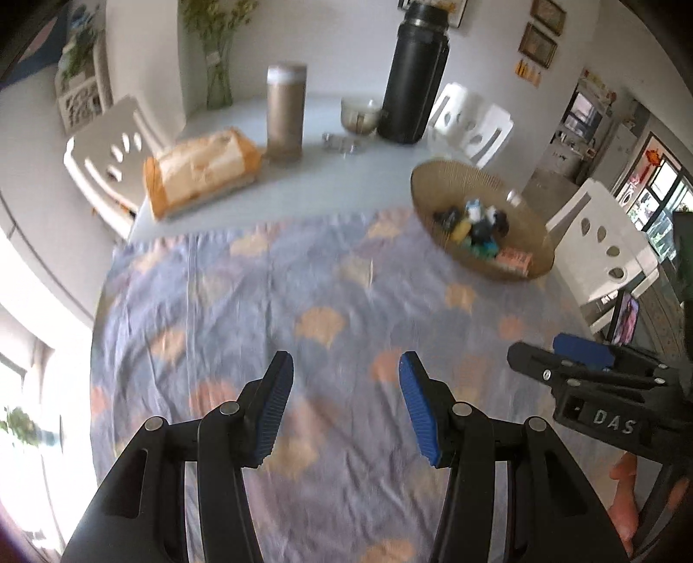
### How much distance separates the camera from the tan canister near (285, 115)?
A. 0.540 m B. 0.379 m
B

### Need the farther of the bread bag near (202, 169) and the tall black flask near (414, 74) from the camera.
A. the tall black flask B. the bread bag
A

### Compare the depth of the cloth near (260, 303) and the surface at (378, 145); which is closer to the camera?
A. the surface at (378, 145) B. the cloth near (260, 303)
B

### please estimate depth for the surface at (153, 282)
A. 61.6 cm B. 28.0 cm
B

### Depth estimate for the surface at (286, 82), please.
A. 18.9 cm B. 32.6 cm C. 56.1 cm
B

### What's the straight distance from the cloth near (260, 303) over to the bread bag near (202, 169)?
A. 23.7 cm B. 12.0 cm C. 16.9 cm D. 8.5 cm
A

